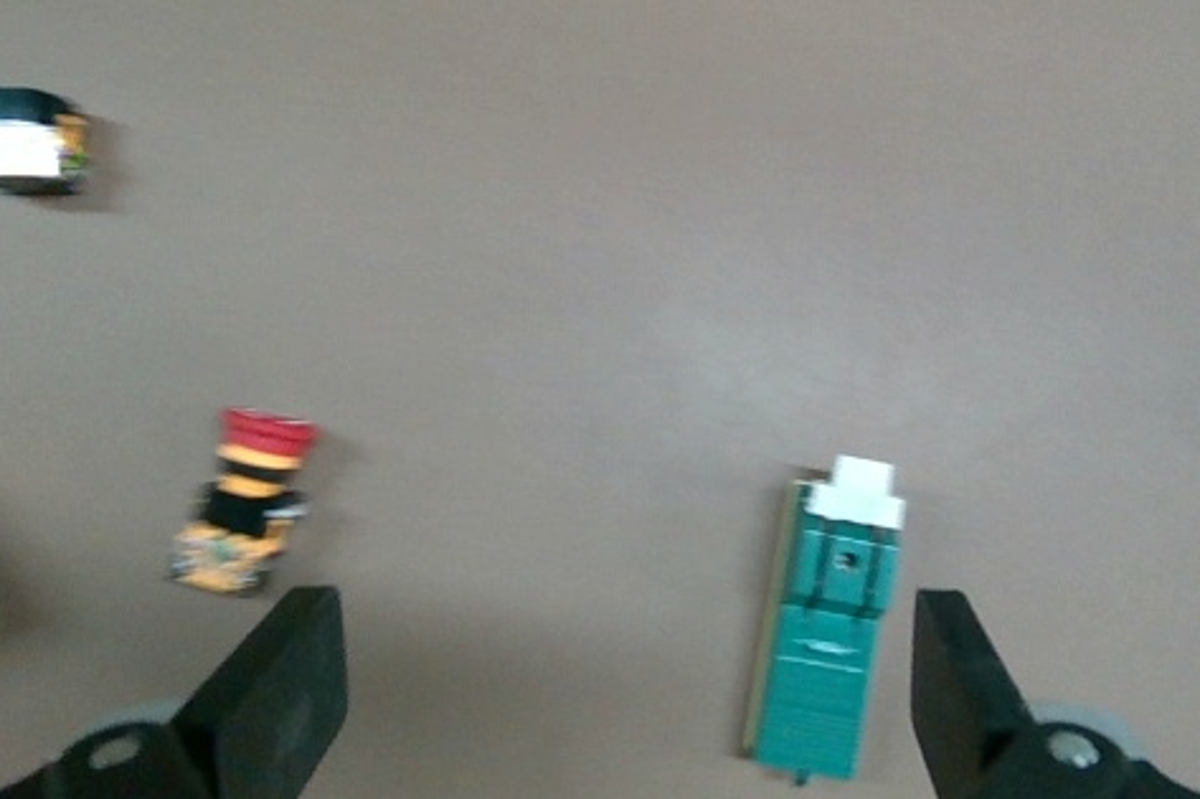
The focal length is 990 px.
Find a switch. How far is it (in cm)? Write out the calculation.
Location: (830, 625)
Endpoints: (794, 776), (855, 457)
Span in the image = √((855 - 794)² + (776 - 457)²) = 325 px
Physical span ≈ 13.6 cm
Distance from the camera = focal length × physical span / span in the image = 990 × 13.6 / 325 = 41.4 cm
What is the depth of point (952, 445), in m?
0.467
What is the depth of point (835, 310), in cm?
47.3
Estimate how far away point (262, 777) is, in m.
0.123
